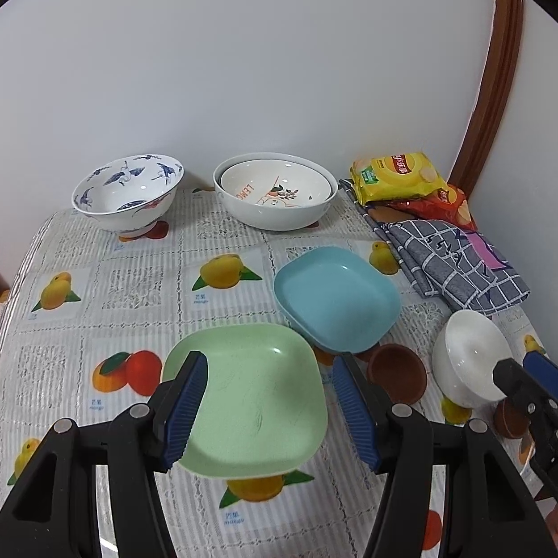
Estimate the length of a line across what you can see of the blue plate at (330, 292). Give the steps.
True size ≈ 14.3 cm
Edges: (288, 263), (383, 334)
Size in the image = √((383 − 288)² + (334 − 263)²) = 119 px
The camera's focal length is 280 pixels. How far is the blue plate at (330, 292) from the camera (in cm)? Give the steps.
Distance = focal length × true size ÷ size in the image = 280 × 14.3 ÷ 119 = 33.6 cm
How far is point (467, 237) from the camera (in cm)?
40.3
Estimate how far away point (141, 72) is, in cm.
30.3
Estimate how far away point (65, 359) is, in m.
0.246
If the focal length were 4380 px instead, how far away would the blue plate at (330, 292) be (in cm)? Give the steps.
Distance = focal length × true size ÷ size in the image = 4380 × 14.3 ÷ 119 = 526.3 cm
